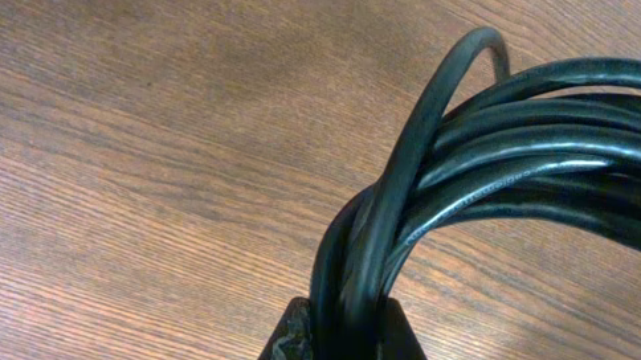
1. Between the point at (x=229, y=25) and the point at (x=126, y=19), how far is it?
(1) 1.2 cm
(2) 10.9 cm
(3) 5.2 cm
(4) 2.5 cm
3
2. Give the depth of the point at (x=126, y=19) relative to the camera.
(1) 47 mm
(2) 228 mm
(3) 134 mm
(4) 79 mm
2
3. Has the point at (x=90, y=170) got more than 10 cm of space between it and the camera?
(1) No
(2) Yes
2
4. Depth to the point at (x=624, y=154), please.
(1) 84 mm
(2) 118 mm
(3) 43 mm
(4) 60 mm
1
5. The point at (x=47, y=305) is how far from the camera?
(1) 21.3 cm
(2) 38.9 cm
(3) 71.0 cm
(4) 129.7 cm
1
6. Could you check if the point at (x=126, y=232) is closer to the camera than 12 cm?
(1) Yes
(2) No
2
